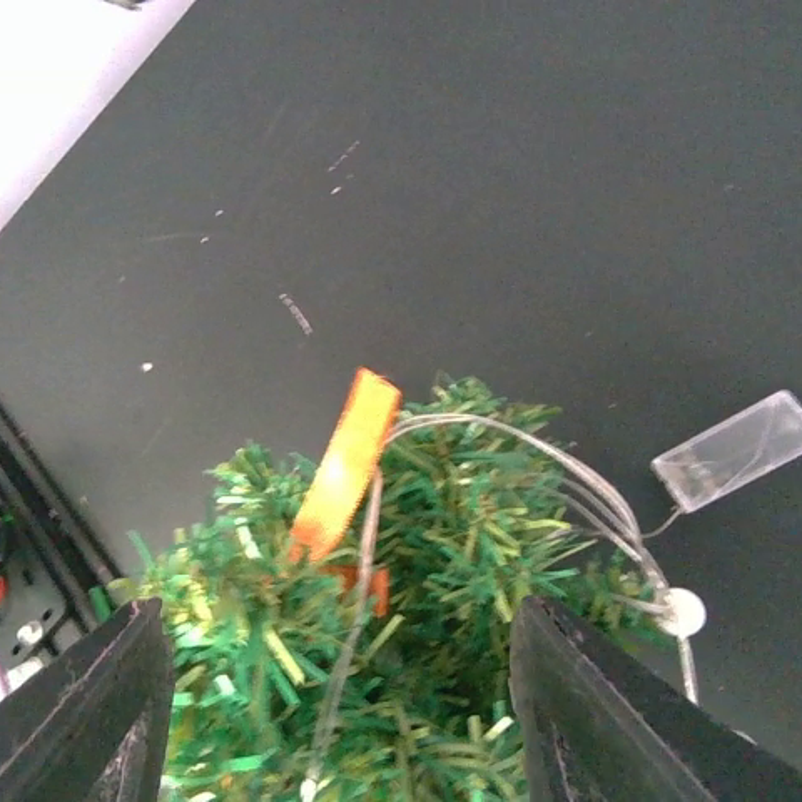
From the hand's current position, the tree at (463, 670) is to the right.
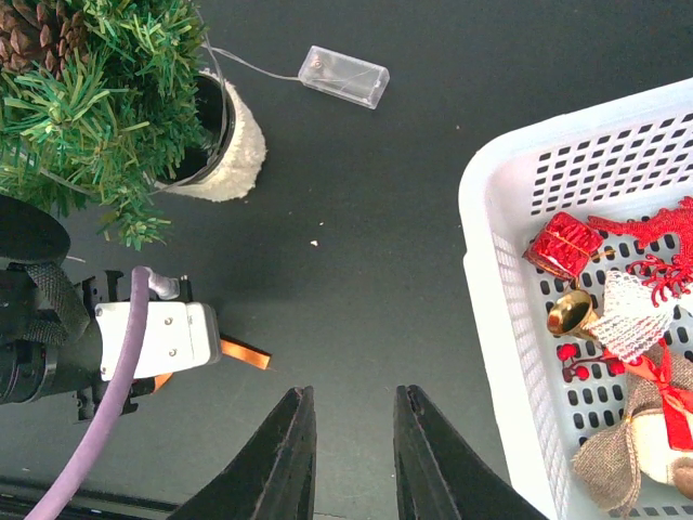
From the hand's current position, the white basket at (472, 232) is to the right.
